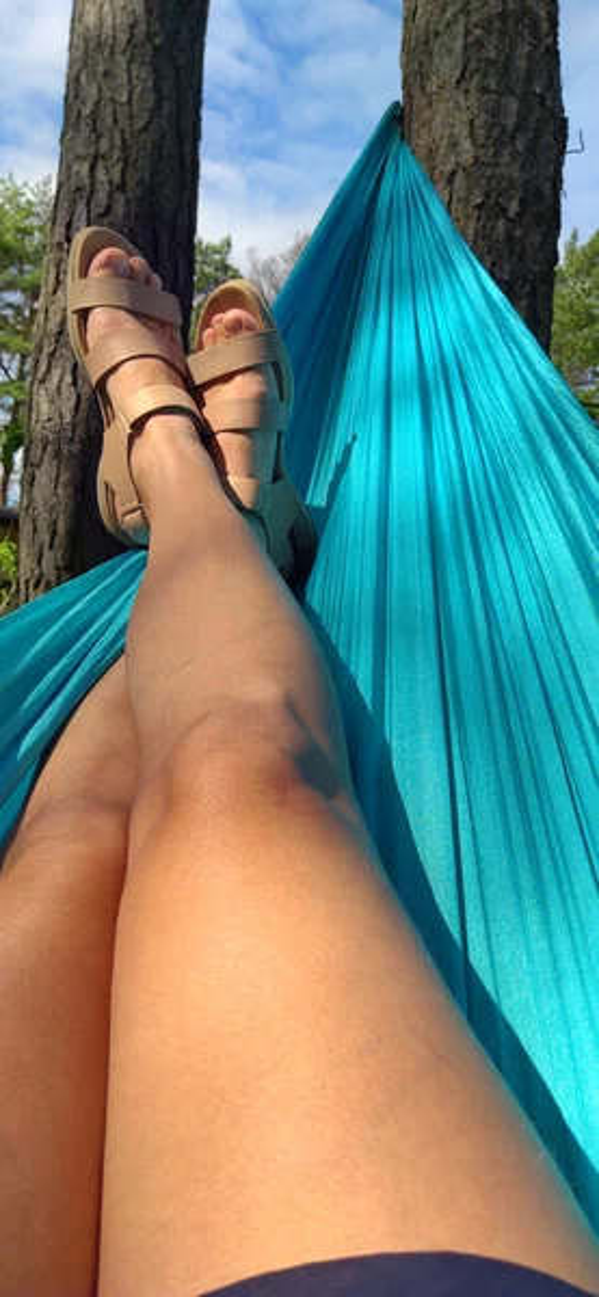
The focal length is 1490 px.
[request] Along the viewing direction, how far away is the spot at pixel (98, 660), in centimetres? A rough figure will do. Say it as you would aloud.
[reply] Ninety-six centimetres.
[request] Which is at less depth: the spot at pixel (500, 381) or the spot at pixel (210, 950)?
[reply] The spot at pixel (210, 950).
[request] How far does the brown sandal at (111, 359) sit from the spot at pixel (210, 950), in centimetres? A rough figure will do. Say it as you would aloud.
[reply] Fifty-eight centimetres.
